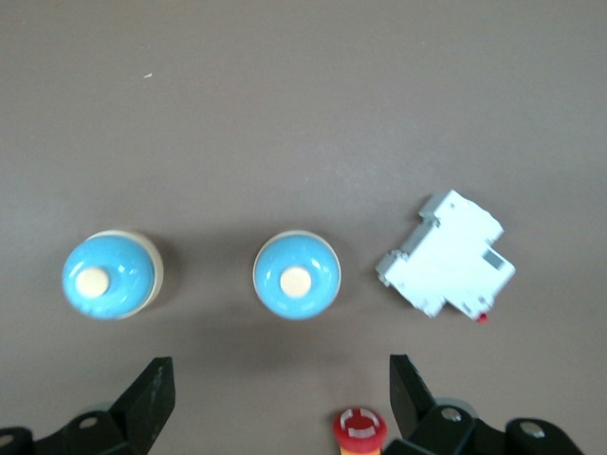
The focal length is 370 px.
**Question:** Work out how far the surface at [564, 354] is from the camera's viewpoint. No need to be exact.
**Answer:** 273 millimeters

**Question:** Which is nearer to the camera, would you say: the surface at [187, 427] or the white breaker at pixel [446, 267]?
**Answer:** The white breaker at pixel [446, 267]

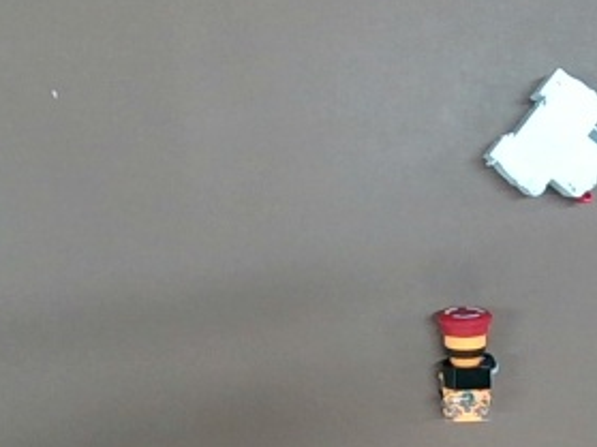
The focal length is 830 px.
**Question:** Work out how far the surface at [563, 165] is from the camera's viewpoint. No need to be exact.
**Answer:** 543 millimeters

